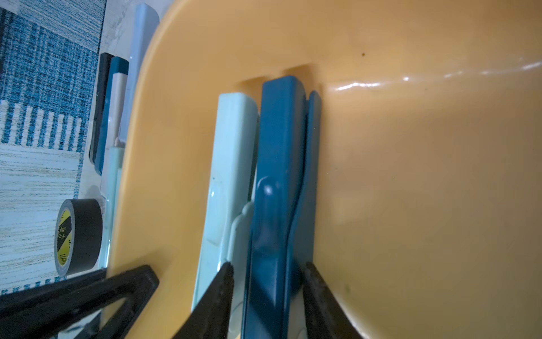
Image-frame vertical shift to point the fingers at the mint green pruning pliers at <231, 152>	Up
the tape roll at <78, 235> left-right relation to gripper	Left
the mint green pruning pliers at <231, 152> lateral displacement from the jaws	Left by 2.3 cm
the tape roll at <78, 235> approach depth from the gripper tips	13.9 cm
the mint green pruning pliers at <231, 152> range from camera	11.2 cm
